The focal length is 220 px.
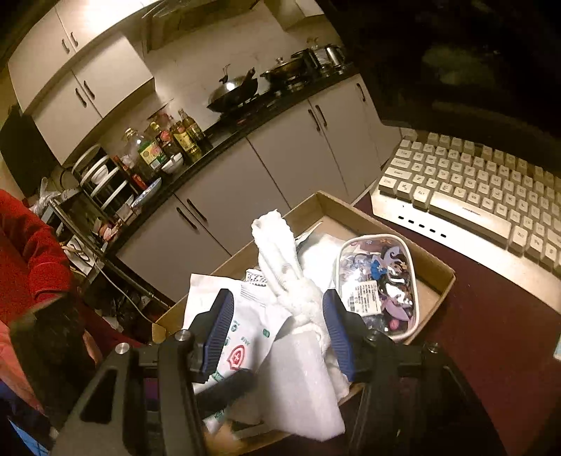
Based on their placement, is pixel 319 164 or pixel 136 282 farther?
pixel 319 164

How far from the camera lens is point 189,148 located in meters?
1.022

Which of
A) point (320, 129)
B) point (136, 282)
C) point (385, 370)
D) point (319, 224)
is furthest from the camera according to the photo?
point (320, 129)

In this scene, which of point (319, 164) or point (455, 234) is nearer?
point (455, 234)

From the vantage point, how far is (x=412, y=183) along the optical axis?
0.234m

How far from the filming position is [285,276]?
0.574ft

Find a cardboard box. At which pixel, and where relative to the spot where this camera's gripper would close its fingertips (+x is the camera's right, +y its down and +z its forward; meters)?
(435, 266), offset (0.130, -0.010, 0.016)

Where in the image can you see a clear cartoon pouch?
(382, 280)

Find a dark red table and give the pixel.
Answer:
[491,336]

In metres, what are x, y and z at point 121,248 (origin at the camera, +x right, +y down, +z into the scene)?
(-0.676, 0.056, 0.744)

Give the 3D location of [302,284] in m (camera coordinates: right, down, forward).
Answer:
(0.018, 0.039, 0.168)

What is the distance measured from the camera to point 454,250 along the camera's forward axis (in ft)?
0.562

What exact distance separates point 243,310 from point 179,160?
91.5cm

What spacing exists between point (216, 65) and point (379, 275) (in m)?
1.533

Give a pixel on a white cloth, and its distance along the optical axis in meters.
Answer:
(280, 255), 0.187 meters

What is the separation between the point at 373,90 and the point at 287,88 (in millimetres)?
980

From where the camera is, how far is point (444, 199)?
0.189 m

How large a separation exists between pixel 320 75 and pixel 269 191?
929mm

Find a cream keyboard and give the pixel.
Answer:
(483, 196)

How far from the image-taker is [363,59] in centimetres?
22.3

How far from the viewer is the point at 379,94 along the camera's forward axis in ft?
0.854

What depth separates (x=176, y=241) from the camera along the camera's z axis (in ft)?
2.842

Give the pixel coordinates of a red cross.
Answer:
(236, 357)
